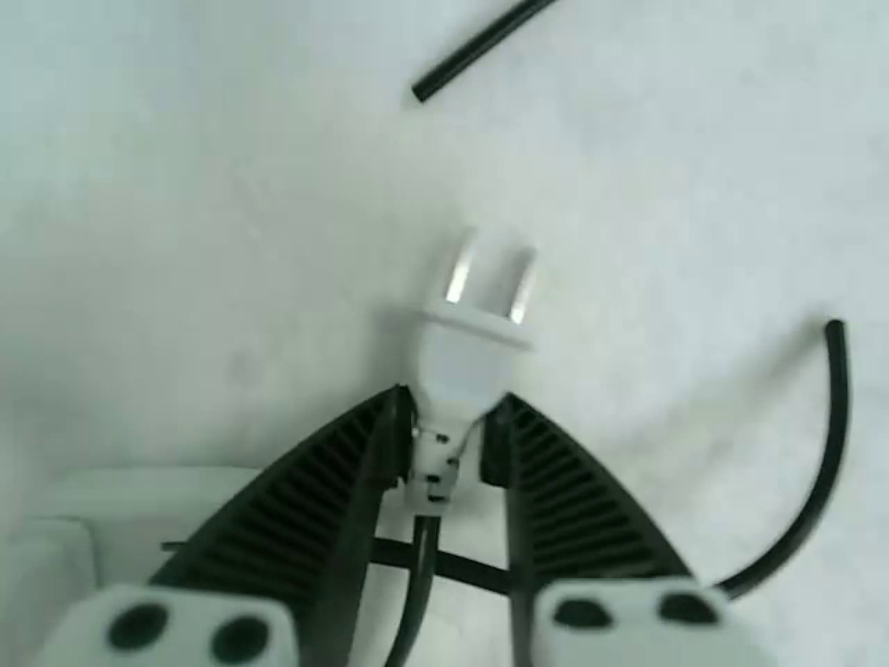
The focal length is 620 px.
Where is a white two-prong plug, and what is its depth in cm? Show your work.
Location: (467, 348)
Endpoints: (412, 370), (508, 388)
Span in pixels = sqrt((508 - 412)**2 + (388 - 370)**2) = 98 px
True span ~ 1.9 cm
Distance = focal length * true span / span in pixels = 620 * 1.9 / 98 = 12.0 cm
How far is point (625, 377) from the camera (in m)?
0.126
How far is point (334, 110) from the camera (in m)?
0.123
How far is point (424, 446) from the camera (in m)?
0.121
